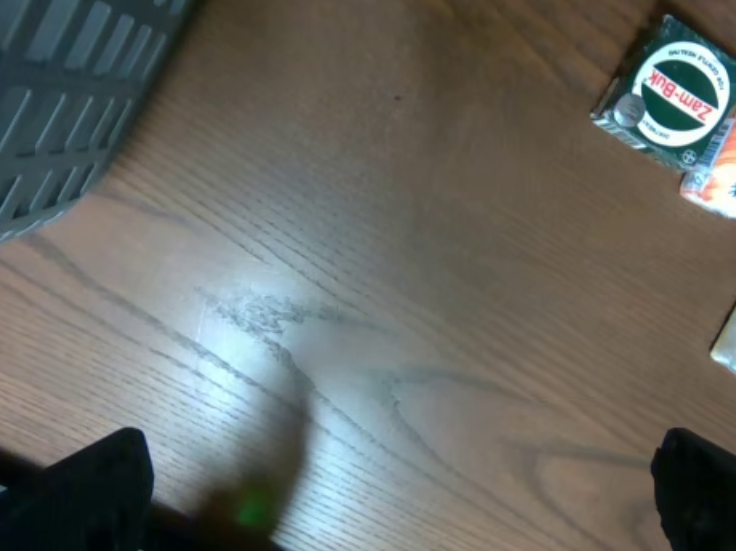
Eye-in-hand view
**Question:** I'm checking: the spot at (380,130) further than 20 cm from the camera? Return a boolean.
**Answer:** True

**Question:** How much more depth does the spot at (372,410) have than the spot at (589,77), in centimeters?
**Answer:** Roughly 5.1 cm

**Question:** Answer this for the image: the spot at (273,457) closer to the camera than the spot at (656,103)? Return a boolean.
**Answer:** False

